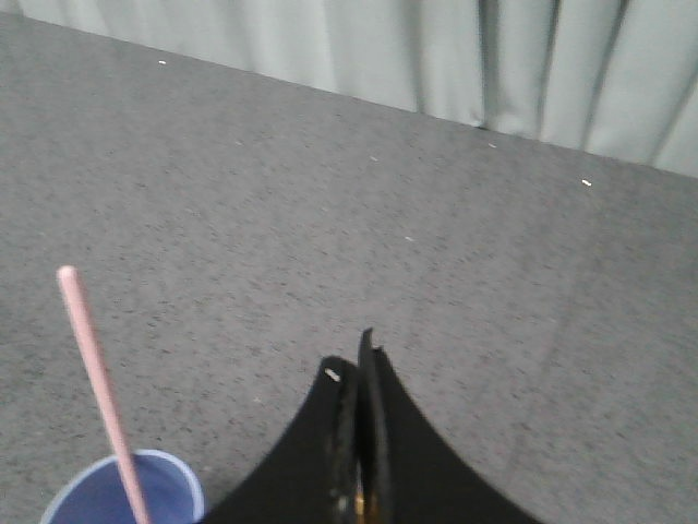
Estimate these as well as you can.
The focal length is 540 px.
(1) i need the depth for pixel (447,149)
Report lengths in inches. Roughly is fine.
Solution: About 24 in
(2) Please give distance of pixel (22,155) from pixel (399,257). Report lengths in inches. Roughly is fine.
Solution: About 19 in
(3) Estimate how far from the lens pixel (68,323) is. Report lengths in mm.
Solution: About 473 mm
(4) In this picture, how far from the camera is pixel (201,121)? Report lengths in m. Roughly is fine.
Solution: About 0.67 m
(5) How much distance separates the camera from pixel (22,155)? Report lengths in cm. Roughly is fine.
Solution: About 64 cm
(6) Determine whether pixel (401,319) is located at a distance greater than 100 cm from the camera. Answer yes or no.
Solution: No
